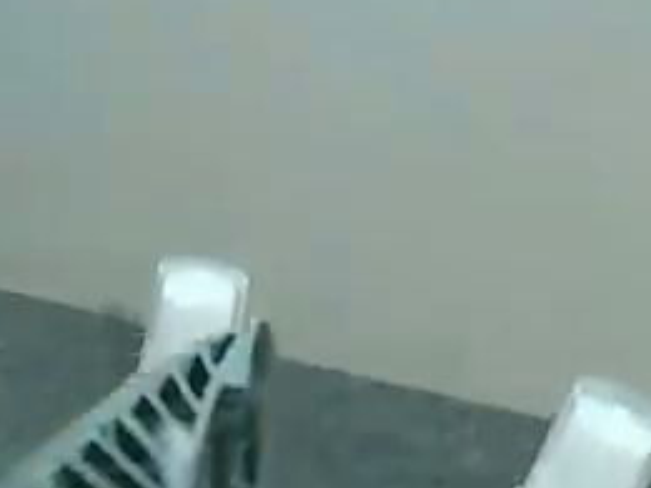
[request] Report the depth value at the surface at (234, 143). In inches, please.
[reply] 16.9 in
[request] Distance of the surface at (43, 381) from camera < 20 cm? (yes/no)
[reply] No
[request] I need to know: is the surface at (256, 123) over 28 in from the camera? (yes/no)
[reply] No
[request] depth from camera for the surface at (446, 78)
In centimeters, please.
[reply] 39.0 cm
